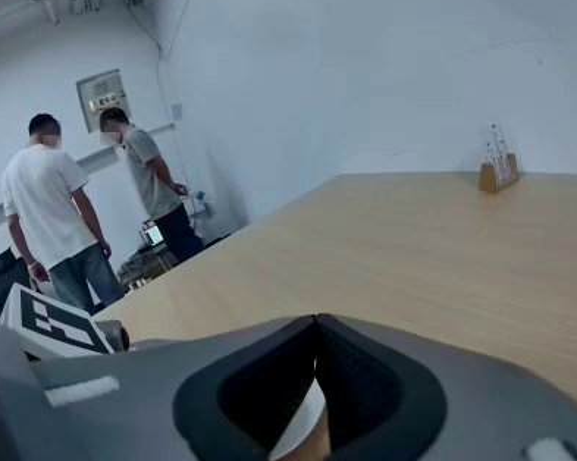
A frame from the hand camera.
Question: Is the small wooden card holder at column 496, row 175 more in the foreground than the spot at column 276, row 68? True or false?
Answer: True

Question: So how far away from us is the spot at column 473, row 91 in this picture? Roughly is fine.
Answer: 335 mm

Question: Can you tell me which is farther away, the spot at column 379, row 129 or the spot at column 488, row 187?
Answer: The spot at column 379, row 129

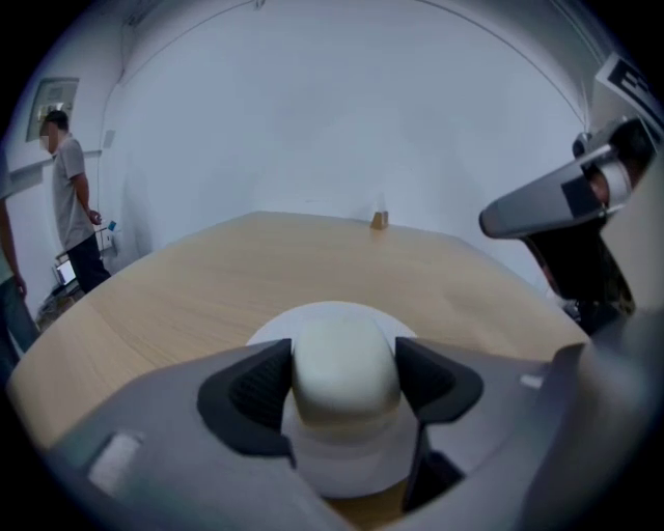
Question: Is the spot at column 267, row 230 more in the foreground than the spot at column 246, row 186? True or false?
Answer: True

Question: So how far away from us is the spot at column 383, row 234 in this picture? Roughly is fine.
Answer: 487 mm

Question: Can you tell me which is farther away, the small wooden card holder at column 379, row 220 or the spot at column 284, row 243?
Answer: The small wooden card holder at column 379, row 220

